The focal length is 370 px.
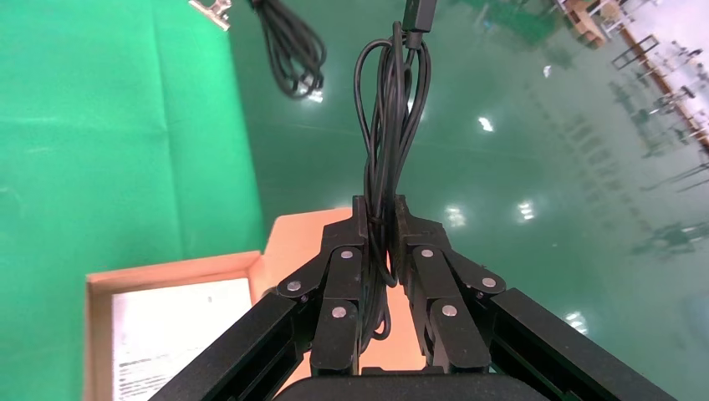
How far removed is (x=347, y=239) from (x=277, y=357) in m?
0.04

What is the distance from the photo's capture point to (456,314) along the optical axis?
0.285 feet

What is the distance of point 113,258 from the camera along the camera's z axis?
1.313 ft

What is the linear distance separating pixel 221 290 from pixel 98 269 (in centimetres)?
12.9

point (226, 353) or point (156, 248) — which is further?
point (156, 248)

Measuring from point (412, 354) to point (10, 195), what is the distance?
0.47m

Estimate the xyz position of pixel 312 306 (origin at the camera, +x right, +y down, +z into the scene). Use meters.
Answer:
(-0.012, 0.028, 0.100)

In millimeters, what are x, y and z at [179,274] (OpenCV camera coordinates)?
(-197, 78, 402)

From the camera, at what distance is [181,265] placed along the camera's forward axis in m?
0.39

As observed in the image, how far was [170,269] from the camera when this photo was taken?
389mm

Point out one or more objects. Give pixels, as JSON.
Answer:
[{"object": "USB plug", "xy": [416, 13]}]

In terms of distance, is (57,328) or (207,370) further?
(57,328)

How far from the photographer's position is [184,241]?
1.454ft

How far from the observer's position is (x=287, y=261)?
1.395 feet

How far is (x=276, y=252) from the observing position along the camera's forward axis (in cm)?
42.6

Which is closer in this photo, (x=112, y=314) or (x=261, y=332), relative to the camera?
(x=261, y=332)

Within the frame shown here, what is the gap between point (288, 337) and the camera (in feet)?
0.30
